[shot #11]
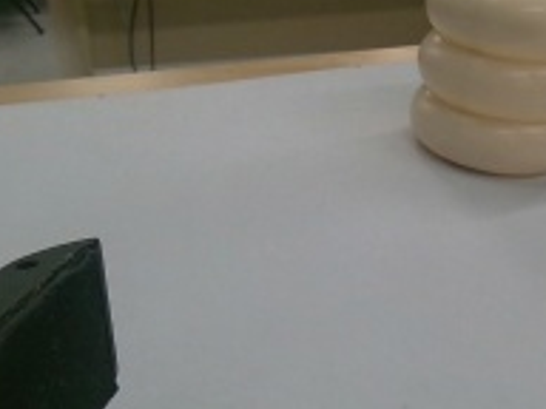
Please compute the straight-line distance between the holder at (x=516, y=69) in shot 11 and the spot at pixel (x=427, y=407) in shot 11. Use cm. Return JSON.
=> {"value_cm": 19.2}
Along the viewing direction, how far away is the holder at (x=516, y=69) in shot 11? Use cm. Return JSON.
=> {"value_cm": 30.7}
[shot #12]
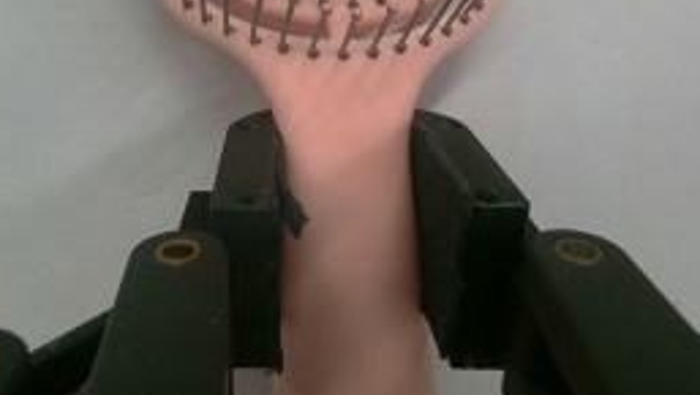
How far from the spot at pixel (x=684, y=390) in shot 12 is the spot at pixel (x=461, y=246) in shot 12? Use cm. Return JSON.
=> {"value_cm": 2.7}
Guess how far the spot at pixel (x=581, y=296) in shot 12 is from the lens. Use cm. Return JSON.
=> {"value_cm": 6.7}
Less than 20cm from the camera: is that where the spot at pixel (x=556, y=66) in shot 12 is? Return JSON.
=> {"value": true}
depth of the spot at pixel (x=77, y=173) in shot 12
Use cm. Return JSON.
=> {"value_cm": 10.8}
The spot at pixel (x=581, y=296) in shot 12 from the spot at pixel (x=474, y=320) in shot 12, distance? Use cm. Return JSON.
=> {"value_cm": 1.6}
